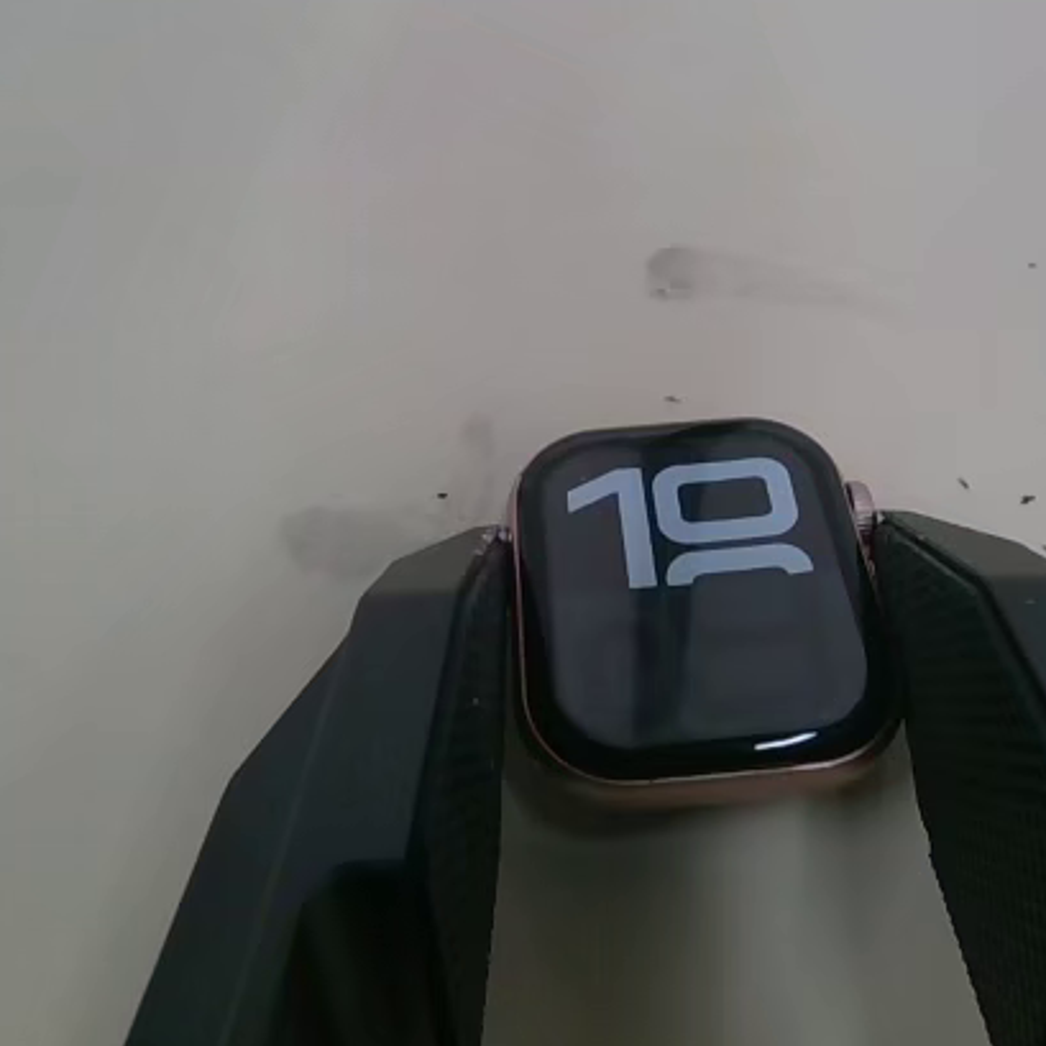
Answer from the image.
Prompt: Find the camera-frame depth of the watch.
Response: ~3.5 inches.

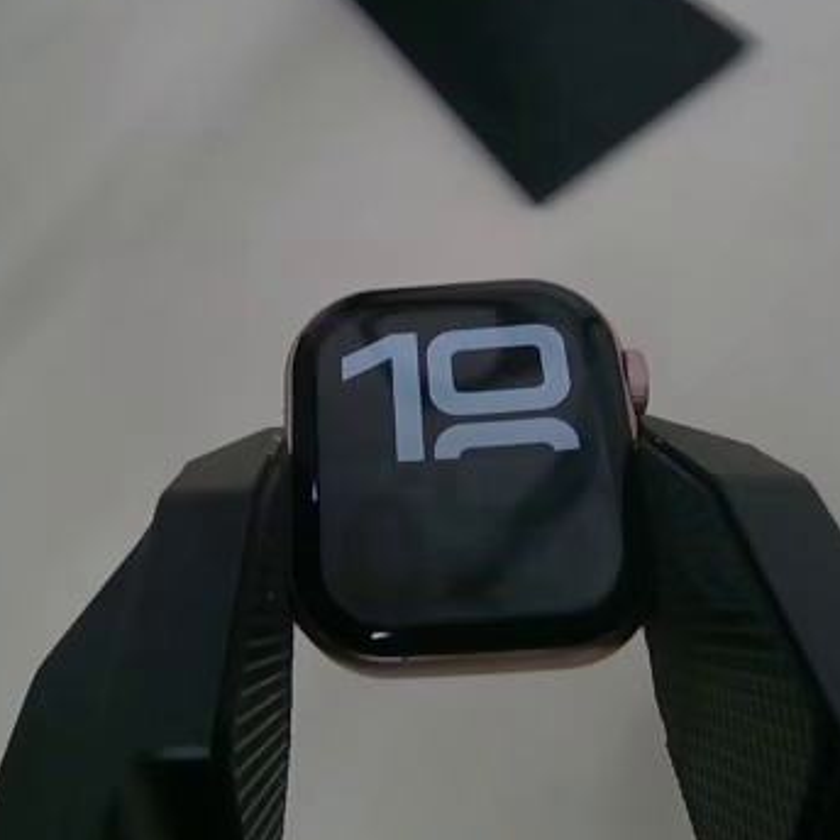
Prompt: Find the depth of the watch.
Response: ~3.6 inches.

